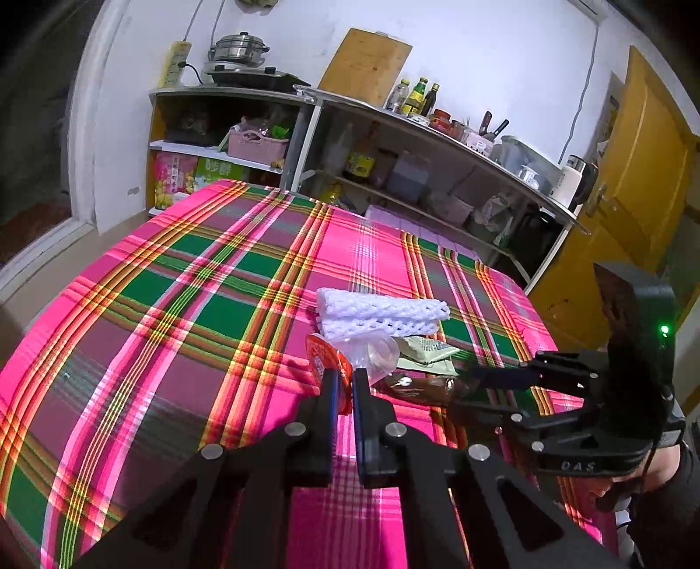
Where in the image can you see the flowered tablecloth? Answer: I don't see the flowered tablecloth anywhere in the frame.
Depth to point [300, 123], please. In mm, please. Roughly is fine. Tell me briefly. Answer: Point [300, 123] sits about 718 millimetres away.
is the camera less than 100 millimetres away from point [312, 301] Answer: nope
